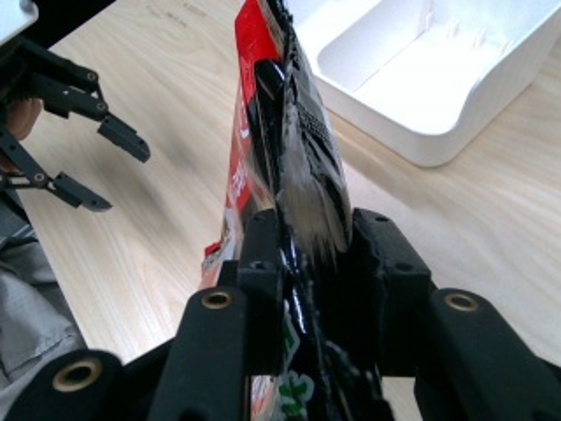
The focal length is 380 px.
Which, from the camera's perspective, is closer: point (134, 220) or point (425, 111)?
point (425, 111)

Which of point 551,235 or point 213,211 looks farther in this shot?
point 213,211

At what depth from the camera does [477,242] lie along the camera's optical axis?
9.79 inches

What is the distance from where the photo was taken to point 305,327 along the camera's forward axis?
75mm

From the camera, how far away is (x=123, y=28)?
496 mm

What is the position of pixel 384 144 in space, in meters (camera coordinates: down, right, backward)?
(-0.051, 0.081, -0.298)

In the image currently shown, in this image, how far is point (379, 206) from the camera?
280 millimetres

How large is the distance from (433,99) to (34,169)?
0.299 meters

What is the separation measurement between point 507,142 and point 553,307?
12.0 centimetres

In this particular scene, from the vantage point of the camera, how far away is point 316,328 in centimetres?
7.4

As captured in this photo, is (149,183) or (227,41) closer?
(149,183)

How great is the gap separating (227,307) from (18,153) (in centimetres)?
24.1

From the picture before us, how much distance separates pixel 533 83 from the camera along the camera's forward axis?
29.6 centimetres

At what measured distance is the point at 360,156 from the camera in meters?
0.304

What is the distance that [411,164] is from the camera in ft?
0.949

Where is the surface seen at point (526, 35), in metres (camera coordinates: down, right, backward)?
(-0.095, 0.134, -0.206)

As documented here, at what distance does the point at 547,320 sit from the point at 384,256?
7.89 inches

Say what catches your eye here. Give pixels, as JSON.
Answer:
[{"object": "packet", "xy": [276, 113]}]
